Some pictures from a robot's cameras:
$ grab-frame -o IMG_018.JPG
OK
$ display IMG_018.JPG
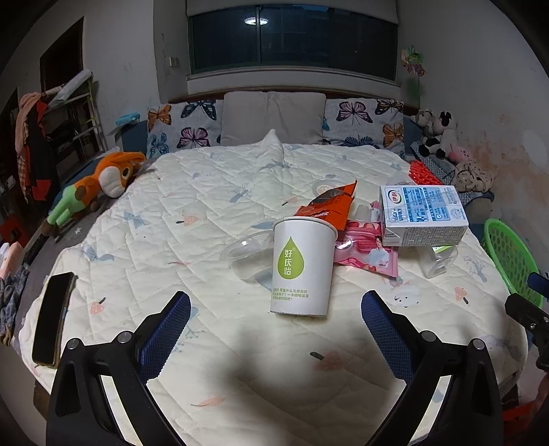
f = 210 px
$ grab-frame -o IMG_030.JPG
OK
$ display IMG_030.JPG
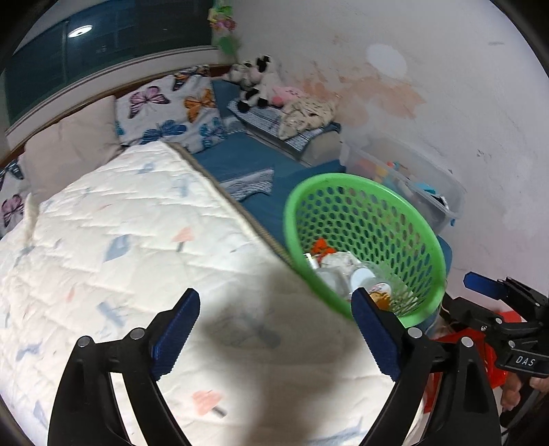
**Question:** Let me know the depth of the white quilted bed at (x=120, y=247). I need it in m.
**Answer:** Approximately 0.221 m.

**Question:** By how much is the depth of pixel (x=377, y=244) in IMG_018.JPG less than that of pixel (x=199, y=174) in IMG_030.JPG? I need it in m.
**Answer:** 0.101 m.

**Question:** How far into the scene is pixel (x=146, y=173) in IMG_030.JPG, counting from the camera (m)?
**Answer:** Approximately 0.332 m.

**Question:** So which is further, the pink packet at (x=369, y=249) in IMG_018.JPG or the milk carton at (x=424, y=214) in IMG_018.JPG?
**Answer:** The pink packet.

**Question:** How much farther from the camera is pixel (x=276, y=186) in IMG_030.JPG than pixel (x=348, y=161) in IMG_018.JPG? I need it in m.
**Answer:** 0.321 m.

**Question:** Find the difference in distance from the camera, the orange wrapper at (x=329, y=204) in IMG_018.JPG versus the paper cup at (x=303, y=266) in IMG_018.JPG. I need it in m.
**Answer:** Approximately 0.069 m.

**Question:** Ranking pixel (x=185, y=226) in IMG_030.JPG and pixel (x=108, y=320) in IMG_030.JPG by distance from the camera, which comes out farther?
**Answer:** Pixel (x=185, y=226) in IMG_030.JPG.

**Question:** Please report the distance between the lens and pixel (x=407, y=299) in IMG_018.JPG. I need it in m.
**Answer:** Approximately 0.204 m.

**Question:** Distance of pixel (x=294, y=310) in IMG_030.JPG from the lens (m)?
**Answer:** Approximately 0.191 m.

